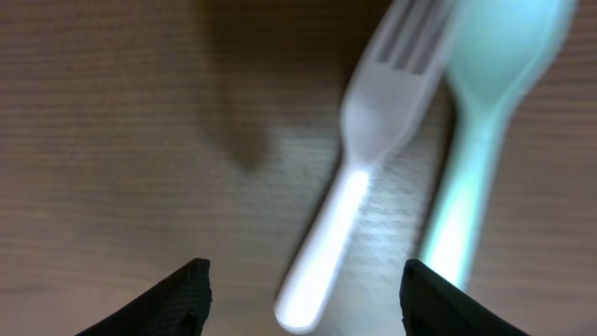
In the image, the sideways direction toward the fork at (393, 85) for the gripper is right.
The gripper lines up with the pale green spoon at (515, 29) by moving to the right.
Considering only the image's vertical axis, the way the fork at (393, 85) lies from the pale green spoon at (515, 29) is down.
